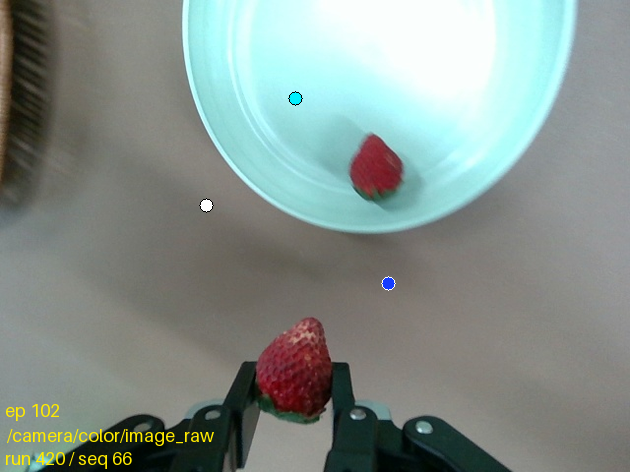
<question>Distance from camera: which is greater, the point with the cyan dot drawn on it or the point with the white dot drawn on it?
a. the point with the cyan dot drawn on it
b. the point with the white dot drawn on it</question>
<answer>b.</answer>
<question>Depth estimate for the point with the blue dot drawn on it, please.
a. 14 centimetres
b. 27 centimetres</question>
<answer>b.</answer>
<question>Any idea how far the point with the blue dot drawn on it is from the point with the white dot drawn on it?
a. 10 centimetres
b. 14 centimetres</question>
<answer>b.</answer>
